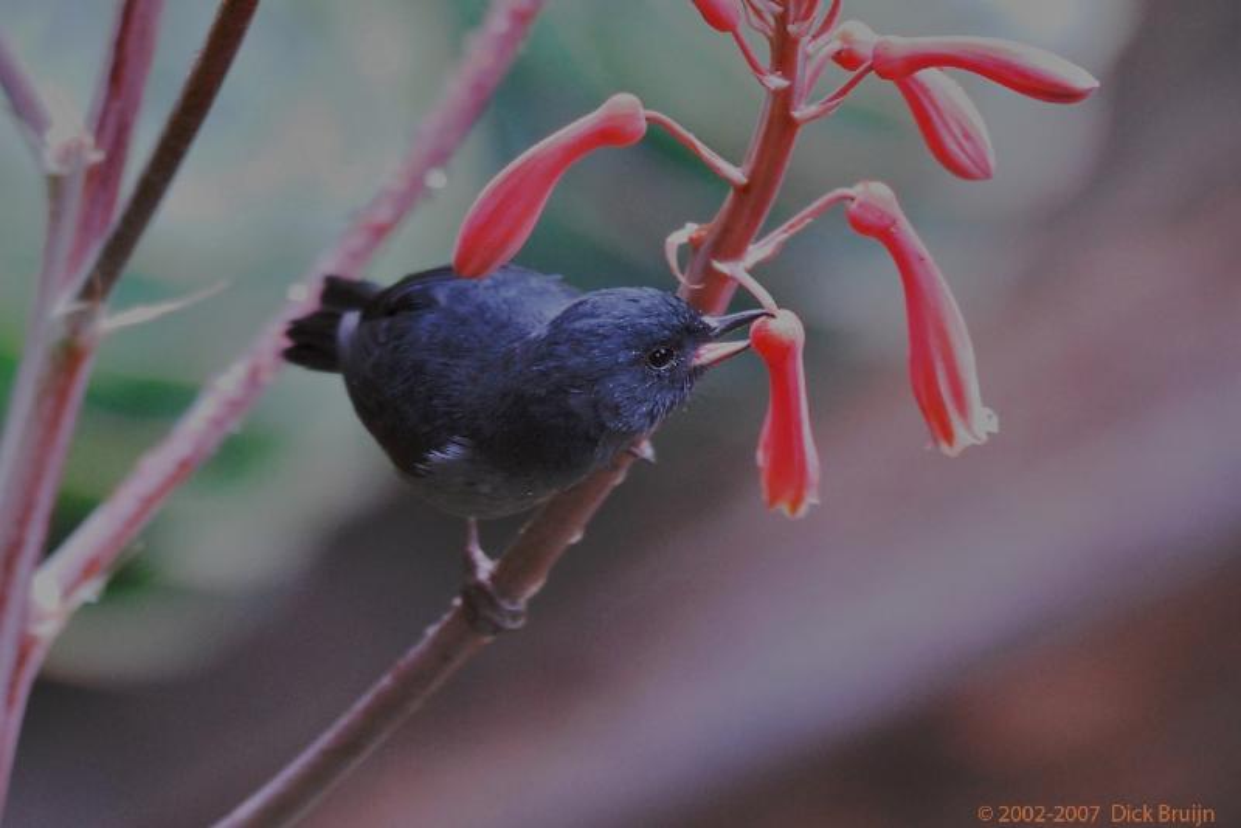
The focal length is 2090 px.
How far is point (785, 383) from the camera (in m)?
0.306
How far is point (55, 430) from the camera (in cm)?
32.8
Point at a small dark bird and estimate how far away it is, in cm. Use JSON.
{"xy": [508, 377], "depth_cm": 40.3}
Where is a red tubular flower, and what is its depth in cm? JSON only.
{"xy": [928, 324], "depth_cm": 31.3}
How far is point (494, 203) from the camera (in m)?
0.304
